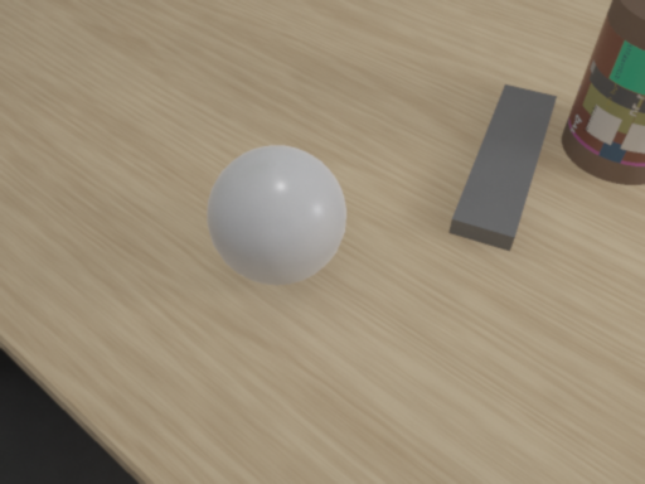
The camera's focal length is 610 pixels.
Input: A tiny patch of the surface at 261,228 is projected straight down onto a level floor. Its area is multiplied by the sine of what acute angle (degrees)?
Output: 39
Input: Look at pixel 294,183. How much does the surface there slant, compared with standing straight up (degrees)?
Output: 67
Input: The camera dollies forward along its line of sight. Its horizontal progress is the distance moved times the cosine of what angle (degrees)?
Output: 50
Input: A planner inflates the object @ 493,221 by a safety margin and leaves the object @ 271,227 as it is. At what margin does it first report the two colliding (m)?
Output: 0.061
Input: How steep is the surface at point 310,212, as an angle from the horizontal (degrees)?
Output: 50
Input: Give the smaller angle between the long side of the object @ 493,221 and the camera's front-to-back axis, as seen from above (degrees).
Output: 24
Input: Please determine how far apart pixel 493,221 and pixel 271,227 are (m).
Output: 0.126
